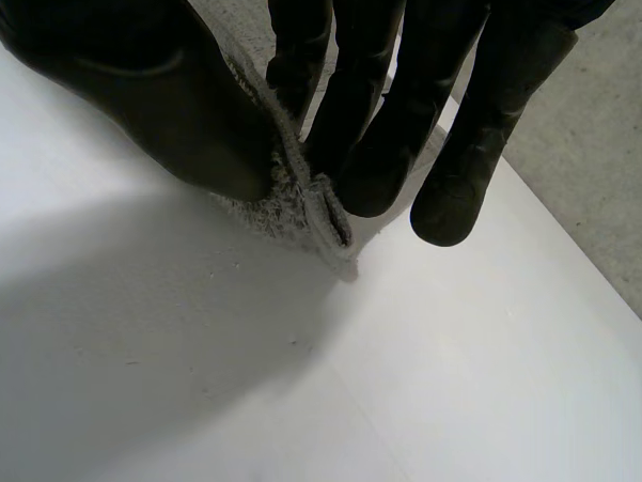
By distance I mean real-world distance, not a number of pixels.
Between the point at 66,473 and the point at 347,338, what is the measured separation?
0.387 ft

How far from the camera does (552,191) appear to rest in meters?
0.604

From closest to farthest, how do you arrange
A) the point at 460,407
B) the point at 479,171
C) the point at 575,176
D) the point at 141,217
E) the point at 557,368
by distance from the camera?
the point at 479,171 → the point at 141,217 → the point at 460,407 → the point at 557,368 → the point at 575,176

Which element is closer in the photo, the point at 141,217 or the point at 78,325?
the point at 78,325

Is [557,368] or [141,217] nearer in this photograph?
[141,217]

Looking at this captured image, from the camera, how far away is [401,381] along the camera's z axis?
0.197m

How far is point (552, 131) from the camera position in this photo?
0.585 metres

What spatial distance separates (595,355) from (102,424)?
40.9 cm

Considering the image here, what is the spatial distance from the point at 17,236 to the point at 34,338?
34mm

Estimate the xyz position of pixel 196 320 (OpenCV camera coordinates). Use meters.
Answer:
(-0.044, 0.028, 0.147)

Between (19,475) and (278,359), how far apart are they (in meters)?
0.085

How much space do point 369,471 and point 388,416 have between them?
2.7cm

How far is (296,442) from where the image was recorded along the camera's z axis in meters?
0.145

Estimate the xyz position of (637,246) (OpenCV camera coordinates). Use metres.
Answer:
(0.420, 0.007, 0.566)

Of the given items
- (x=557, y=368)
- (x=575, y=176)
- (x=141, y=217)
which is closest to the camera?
(x=141, y=217)

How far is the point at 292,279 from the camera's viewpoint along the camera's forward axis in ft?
0.625

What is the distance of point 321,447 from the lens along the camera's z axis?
150 mm

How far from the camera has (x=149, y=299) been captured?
140 millimetres

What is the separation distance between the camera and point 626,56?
523mm

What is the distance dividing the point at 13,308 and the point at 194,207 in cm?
7.8

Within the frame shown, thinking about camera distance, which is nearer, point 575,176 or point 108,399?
point 108,399

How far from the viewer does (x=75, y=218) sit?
140mm

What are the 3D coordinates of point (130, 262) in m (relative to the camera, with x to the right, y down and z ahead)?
(-0.066, 0.007, 0.143)
